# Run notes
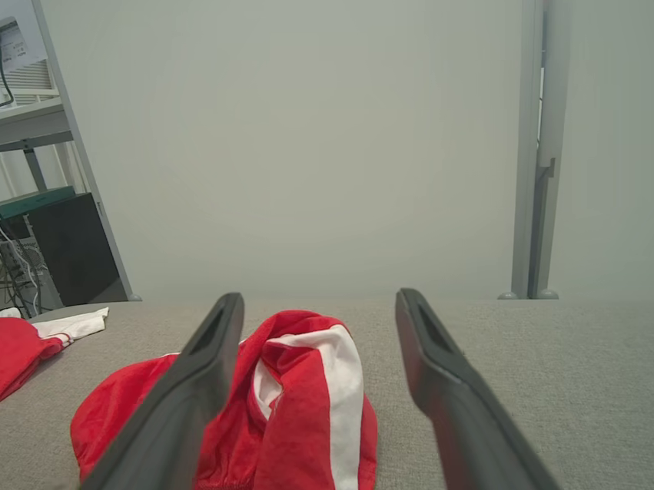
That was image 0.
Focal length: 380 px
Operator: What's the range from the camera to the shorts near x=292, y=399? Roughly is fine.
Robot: Around 0.22 m.
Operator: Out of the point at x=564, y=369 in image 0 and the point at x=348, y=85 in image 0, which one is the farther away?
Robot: The point at x=348, y=85 in image 0.
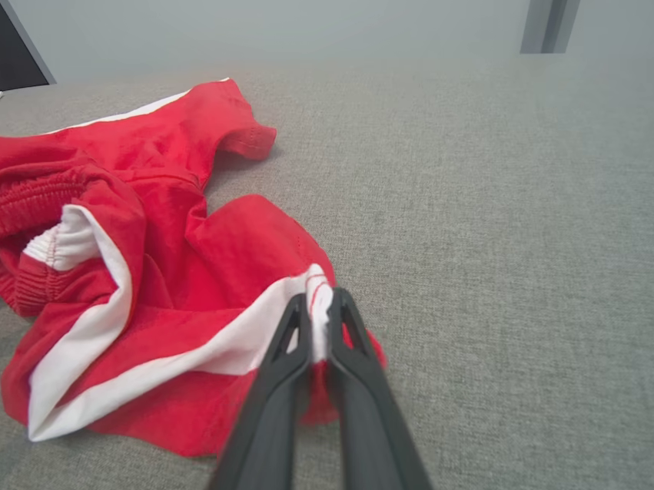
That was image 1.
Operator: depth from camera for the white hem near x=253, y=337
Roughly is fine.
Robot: Around 0.12 m.
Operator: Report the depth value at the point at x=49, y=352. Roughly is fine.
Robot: Around 0.14 m.
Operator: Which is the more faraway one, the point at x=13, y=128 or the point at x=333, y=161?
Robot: The point at x=13, y=128.
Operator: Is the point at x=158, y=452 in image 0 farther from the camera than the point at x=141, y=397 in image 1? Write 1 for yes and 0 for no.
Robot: 0
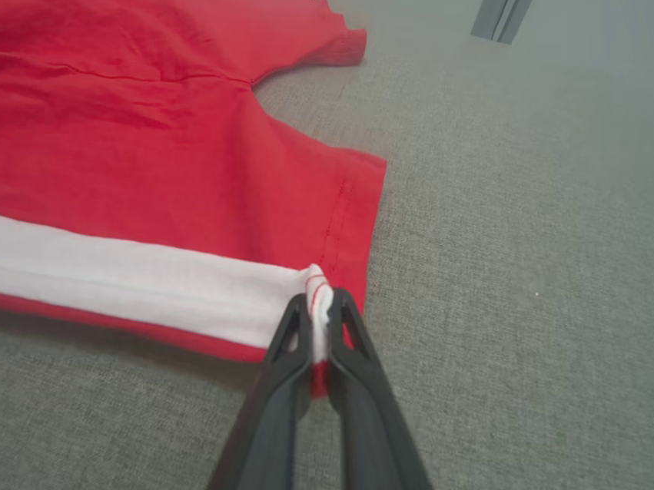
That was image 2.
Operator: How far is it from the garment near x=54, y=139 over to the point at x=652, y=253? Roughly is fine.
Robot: Around 0.30 m.
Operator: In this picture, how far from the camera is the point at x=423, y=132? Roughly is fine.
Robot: Around 0.23 m.
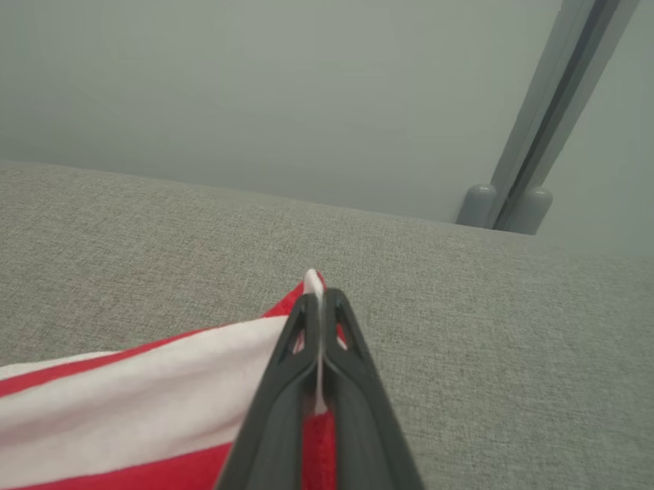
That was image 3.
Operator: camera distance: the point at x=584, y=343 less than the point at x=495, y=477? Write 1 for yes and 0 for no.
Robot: 0
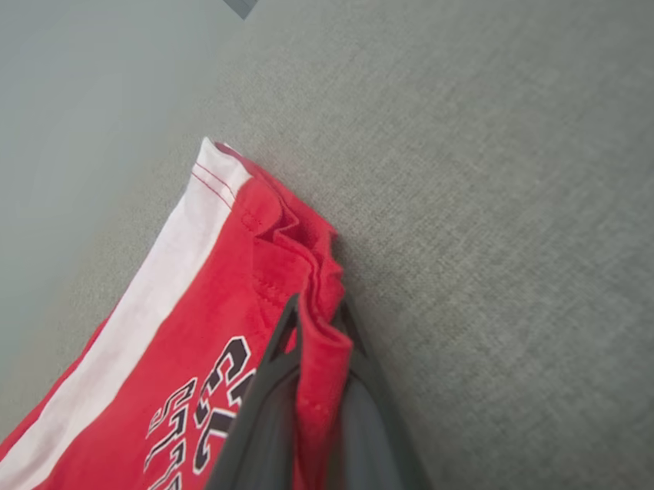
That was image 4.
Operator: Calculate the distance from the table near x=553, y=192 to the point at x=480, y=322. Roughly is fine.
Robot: Around 0.04 m.
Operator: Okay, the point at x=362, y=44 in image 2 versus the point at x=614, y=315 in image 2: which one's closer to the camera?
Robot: The point at x=614, y=315 in image 2.
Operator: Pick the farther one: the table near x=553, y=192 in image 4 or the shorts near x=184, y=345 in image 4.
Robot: The shorts.
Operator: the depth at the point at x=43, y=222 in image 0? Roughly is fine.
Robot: Around 1.39 m.
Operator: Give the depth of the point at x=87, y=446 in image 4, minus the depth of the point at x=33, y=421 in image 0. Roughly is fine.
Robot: -0.19 m.
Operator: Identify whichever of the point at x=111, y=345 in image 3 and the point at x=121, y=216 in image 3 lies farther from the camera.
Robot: The point at x=121, y=216 in image 3.
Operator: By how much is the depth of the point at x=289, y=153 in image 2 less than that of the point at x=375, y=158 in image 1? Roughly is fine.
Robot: 0.06 m.
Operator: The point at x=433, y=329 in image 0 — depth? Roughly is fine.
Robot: Around 0.09 m.
